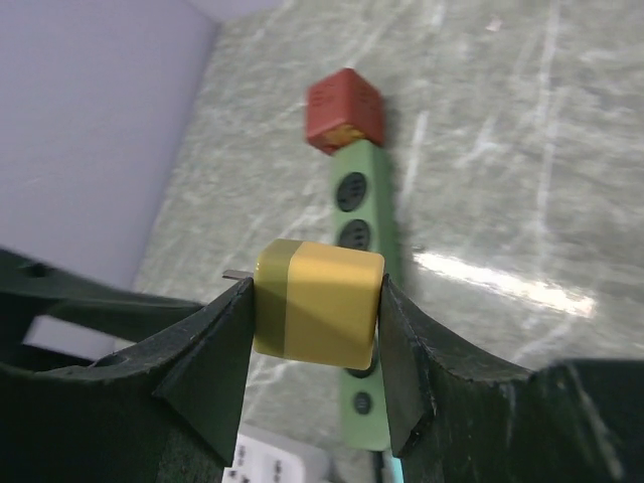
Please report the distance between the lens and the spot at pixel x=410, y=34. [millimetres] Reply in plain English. The estimated depth of the spot at pixel x=410, y=34 from the camera is 380 mm.
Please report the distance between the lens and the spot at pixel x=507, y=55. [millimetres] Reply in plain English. The estimated depth of the spot at pixel x=507, y=55 from the camera is 307 mm.
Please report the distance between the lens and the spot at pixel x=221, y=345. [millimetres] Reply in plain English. The estimated depth of the spot at pixel x=221, y=345 from the camera is 99 mm.
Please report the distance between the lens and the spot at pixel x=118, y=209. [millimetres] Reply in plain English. The estimated depth of the spot at pixel x=118, y=209 from the camera is 669 mm.
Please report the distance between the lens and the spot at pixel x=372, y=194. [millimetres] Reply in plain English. The estimated depth of the spot at pixel x=372, y=194 from the camera is 328 mm.
